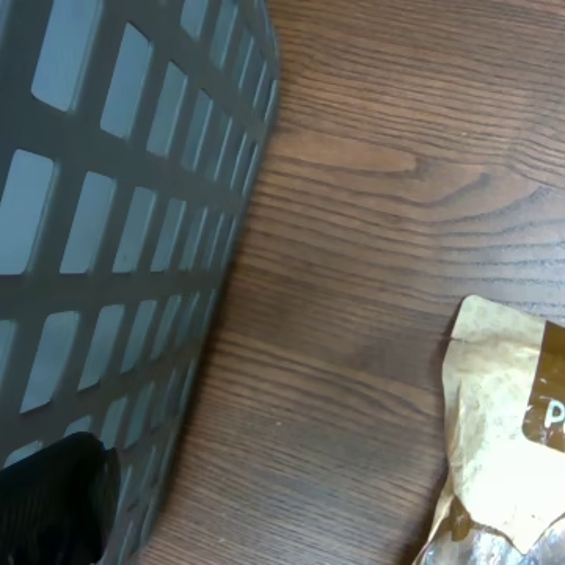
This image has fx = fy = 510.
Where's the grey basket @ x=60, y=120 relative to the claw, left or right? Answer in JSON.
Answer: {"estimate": "left"}
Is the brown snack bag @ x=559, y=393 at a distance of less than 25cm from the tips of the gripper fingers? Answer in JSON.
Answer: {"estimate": true}
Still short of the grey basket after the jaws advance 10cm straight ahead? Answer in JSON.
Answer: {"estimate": false}
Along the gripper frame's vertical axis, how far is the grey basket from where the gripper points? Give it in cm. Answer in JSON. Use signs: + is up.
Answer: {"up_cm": 5.6}
